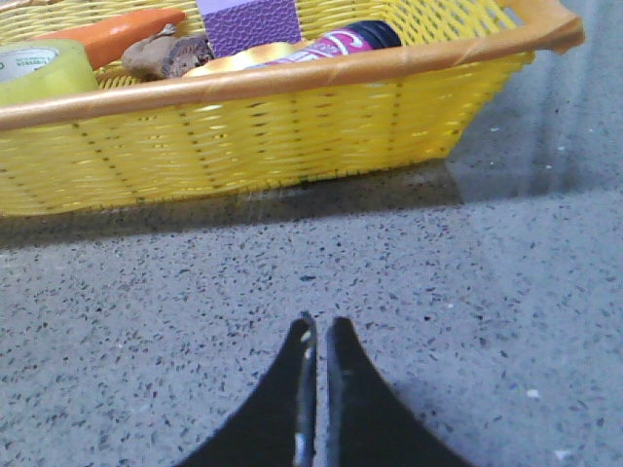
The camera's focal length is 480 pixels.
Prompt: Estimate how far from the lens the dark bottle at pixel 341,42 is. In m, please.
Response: 0.232 meters.

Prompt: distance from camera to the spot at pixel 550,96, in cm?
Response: 28.3 centimeters.

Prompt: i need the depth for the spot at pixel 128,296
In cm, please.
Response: 19.8 centimeters.

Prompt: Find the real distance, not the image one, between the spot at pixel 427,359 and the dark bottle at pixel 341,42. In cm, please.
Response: 15.4 centimeters.

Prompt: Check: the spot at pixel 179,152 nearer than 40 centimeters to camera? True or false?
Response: True.

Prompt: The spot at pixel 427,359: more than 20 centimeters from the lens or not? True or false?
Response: False.

